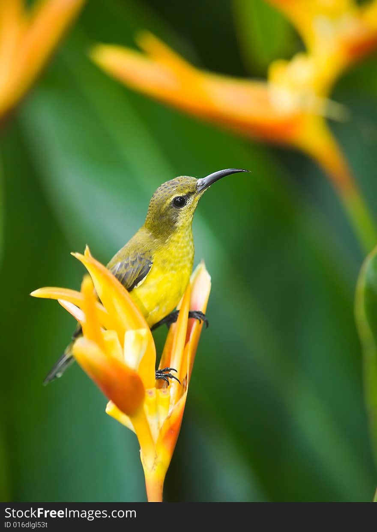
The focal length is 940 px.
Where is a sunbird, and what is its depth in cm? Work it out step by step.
Location: (159, 259)
Opposite edges: (47, 383), (221, 170)
Apparent size = sqrt((221 - 47)^2 + (383 - 170)^2) = 275 px
Real size: about 8.9 cm
Depth = focal length * real size / apparent size = 940 * 8.9 / 275 = 30.4 cm
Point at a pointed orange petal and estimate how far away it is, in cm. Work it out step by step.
Location: (196, 90)
Opposite edges: (94, 48), (295, 129)
Apparent size = sqrt((295 - 94)^2 + (129 - 48)^2) = 217 px
Real size: about 10.2 cm
Depth = focal length * real size / apparent size = 940 * 10.2 / 217 = 44.2 cm
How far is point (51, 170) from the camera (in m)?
0.524
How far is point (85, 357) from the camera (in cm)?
25.5
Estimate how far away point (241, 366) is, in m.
0.488
